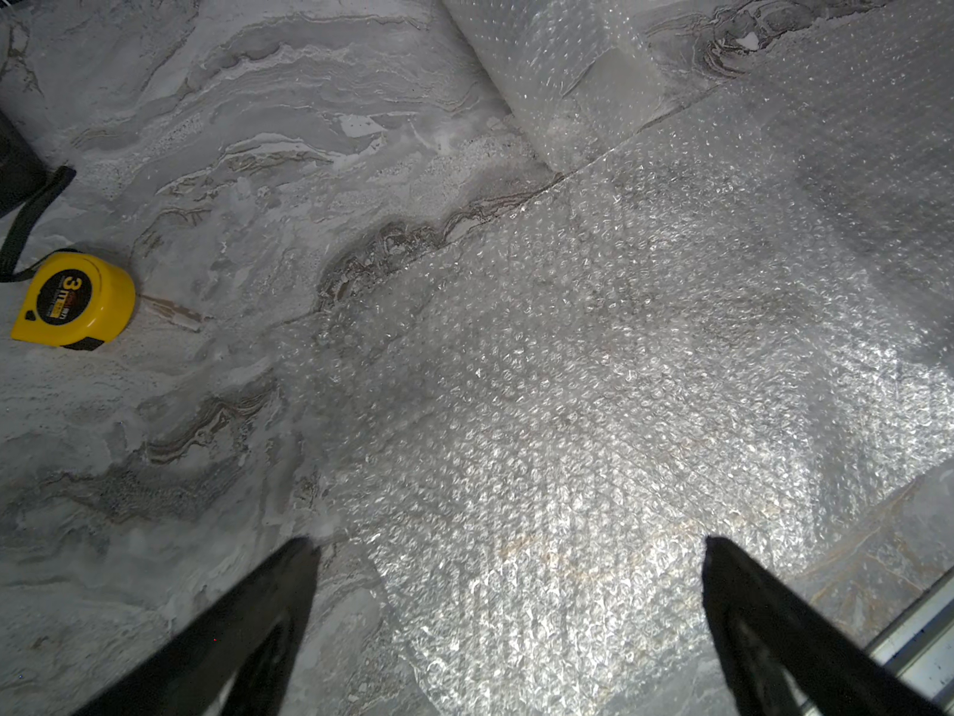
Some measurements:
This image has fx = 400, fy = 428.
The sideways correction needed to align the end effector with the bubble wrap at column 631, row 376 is 84 mm right.
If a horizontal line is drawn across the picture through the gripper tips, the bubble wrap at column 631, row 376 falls above it.
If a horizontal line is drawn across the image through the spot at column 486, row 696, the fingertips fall above it.
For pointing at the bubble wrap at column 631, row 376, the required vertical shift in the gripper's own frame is down.
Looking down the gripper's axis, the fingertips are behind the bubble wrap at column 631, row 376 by 184 mm.
